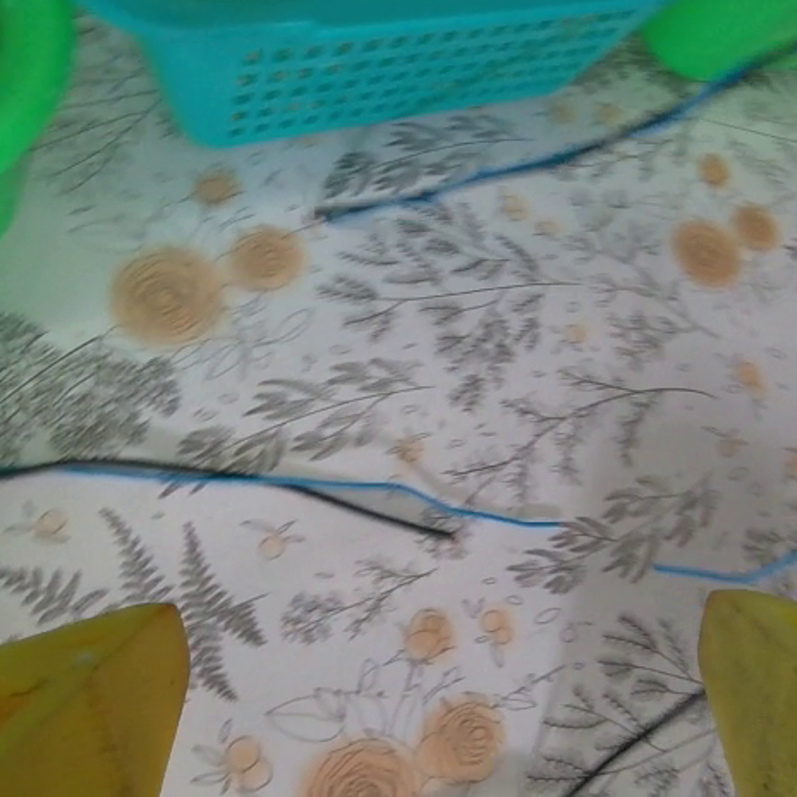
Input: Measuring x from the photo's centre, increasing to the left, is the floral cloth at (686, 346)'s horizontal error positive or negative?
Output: Negative
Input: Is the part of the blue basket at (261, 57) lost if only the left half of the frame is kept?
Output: No
